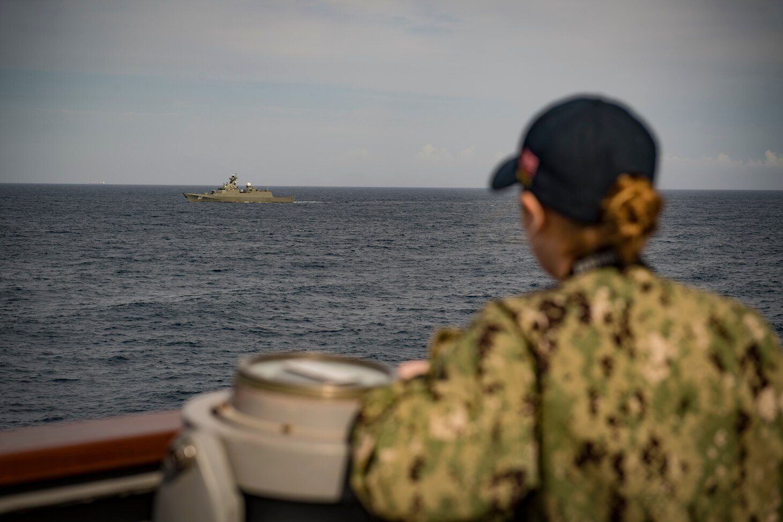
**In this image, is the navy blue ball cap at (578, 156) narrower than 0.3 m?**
Yep

